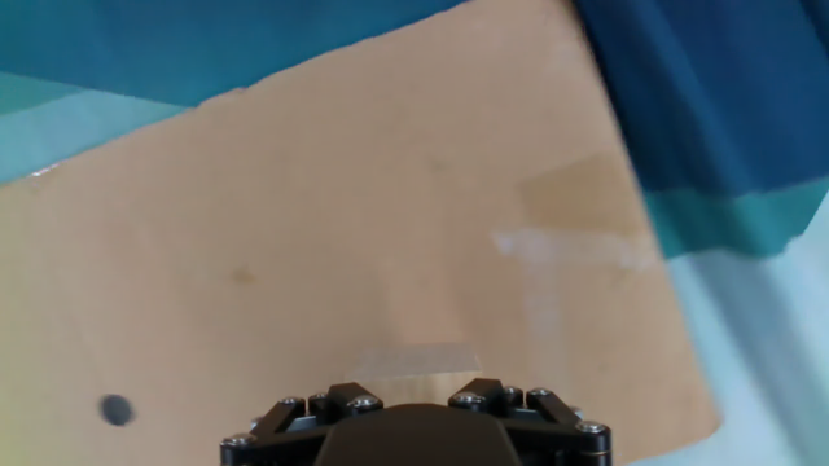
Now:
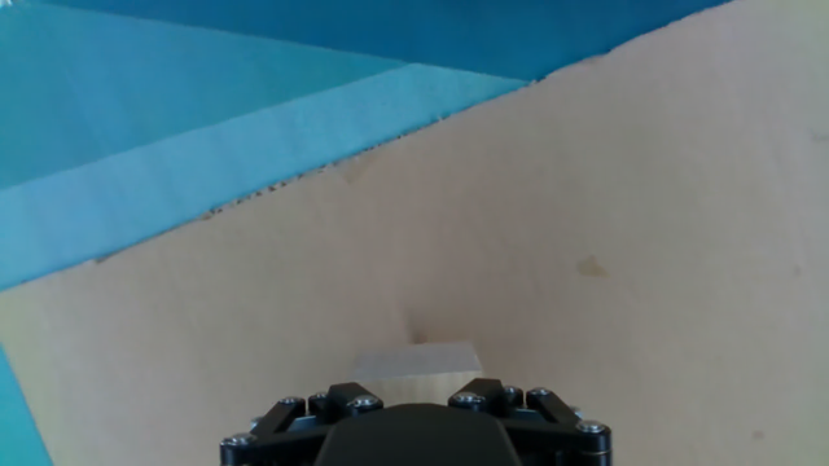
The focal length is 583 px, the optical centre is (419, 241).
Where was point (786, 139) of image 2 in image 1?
[409, 165]
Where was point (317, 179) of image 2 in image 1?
[7, 191]
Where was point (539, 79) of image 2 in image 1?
[196, 106]
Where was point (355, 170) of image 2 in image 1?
[39, 184]
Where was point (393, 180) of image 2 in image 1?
[70, 194]
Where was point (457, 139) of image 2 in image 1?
[125, 158]
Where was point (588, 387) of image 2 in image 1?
[246, 385]
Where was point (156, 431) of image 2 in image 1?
out of view
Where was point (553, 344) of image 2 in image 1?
[214, 346]
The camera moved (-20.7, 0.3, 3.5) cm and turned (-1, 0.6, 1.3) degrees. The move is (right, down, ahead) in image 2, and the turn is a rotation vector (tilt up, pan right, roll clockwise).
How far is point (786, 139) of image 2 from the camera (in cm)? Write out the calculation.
Match in image 1: (409, 165)
Lens distortion: small
Corrected for the turn = (409, 165) rotated by (1, -0.6, -1.3) degrees = (401, 155)
Parallax in x = 401 - 786 = -385 px
Pixels from centre = 401 - 419 = -18 px
Depth = (focal length * move right - pixels from centre * move ahead) / parallax = (583 * (-20.7) - (-18) * 3.5) / (-385) = (-12068.1 - (-63)) / (-385) = -12005.1 / (-385) = 31.2 cm
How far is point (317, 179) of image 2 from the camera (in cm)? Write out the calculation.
Match in image 1: (7, 191)
Lens distortion: small
Corrected for the turn = (7, 191) rotated by (1, -0.6, -1.3) degrees = (-4, 190)
Parallax in x = -4 - 317 = -321 px
Pixels from centre = -4 - 419 = -423 px
Depth = (focal length * move right - pixels from centre * move ahead) / parallax = (583 * (-20.7) - (-423) * 3.5) / (-321) = (-12068.1 - (-1480.5)) / (-321) = -10587.6 / (-321) = 33.0 cm
